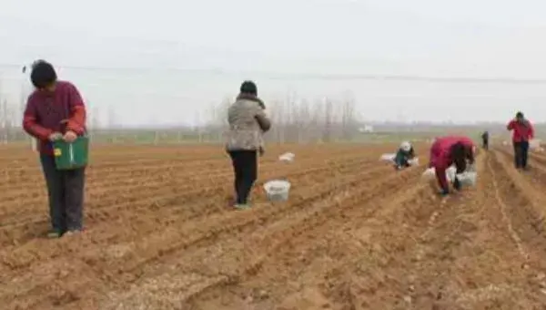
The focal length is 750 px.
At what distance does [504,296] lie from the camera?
4836mm

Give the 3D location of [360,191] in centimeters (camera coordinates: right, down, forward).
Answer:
(141, 59, 1204)

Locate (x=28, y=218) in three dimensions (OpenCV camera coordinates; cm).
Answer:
(-272, 70, 832)

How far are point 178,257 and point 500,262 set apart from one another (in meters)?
2.61

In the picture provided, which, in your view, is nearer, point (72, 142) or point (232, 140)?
point (72, 142)

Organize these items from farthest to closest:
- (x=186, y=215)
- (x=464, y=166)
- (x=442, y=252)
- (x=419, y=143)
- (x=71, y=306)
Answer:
1. (x=419, y=143)
2. (x=464, y=166)
3. (x=186, y=215)
4. (x=442, y=252)
5. (x=71, y=306)

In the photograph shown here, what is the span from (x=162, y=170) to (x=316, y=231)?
11.4m

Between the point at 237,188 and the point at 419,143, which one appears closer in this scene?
the point at 237,188

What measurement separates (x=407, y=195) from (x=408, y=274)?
5.65m

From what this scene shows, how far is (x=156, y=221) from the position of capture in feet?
26.9

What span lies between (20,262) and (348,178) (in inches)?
423

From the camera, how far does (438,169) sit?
12.1 m

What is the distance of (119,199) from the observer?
10.8 meters

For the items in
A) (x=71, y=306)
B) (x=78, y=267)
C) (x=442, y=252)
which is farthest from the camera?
(x=442, y=252)

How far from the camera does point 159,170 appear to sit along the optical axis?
63.0ft

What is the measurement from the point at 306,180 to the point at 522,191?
14.0ft

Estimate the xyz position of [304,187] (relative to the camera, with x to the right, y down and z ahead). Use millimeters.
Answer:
(553, 569, 13172)

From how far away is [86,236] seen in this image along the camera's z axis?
6871mm

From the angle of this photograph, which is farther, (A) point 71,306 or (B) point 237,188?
(B) point 237,188

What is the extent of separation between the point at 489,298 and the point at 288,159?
21545mm

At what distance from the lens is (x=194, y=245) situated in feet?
22.0

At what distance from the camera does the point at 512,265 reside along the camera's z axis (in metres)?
5.97

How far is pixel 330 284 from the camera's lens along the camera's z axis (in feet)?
16.9
